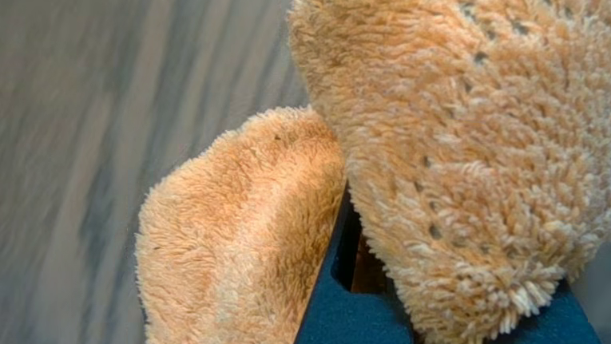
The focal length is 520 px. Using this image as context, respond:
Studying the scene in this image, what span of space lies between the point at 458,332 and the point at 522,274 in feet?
0.04

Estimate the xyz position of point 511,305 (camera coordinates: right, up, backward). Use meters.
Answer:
(0.030, -0.020, -0.073)

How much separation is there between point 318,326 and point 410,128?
0.03 meters

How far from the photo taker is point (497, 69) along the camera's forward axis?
6.8 centimetres

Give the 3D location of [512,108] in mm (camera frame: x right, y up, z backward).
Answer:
(29, 9, -69)

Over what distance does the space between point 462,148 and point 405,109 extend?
0.033ft

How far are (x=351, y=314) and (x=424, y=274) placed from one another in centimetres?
1.4

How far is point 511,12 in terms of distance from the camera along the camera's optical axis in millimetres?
68

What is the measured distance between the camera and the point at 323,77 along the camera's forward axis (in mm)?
82

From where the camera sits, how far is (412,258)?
0.07 meters

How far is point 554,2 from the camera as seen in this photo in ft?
0.22

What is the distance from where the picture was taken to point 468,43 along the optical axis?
0.07 m

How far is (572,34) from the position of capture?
6.7cm

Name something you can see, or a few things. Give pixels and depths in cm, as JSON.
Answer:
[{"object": "cloth", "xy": [478, 101], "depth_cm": 6.9}]

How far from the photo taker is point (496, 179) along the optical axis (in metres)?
0.07
